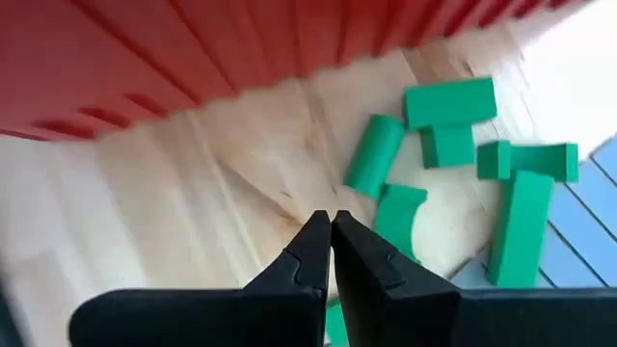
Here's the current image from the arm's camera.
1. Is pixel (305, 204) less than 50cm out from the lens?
yep
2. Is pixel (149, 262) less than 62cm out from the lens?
yep
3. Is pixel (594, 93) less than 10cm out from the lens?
nope
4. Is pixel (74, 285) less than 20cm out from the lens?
nope
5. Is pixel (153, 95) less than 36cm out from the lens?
yep
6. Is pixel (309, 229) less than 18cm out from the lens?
yep
